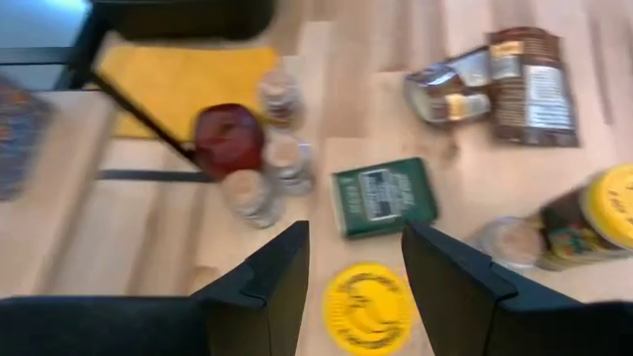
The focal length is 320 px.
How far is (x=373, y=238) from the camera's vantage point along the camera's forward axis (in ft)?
0.943

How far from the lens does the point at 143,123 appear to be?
22.3cm

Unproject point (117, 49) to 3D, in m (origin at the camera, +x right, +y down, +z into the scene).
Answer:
(-0.256, -0.165, 0.413)

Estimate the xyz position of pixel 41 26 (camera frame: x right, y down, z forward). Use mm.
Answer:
(-382, -210, 448)

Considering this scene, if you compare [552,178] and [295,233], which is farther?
[552,178]

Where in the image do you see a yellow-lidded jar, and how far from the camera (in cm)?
(368, 308), 16.5 cm

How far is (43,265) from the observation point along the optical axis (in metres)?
0.160

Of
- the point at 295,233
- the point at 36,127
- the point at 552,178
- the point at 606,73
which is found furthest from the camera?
the point at 606,73

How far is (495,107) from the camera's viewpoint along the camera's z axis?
0.308m

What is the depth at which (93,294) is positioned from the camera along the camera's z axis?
30.1 cm

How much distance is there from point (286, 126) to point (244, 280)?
28.1cm

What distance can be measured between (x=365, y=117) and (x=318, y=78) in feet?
0.243

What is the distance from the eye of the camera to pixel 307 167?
0.283 m

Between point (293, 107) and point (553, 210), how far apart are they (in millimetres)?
229

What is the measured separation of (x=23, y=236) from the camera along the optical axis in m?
0.167

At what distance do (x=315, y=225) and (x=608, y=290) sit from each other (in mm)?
239

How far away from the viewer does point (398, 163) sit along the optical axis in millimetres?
279

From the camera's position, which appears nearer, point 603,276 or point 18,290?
point 18,290
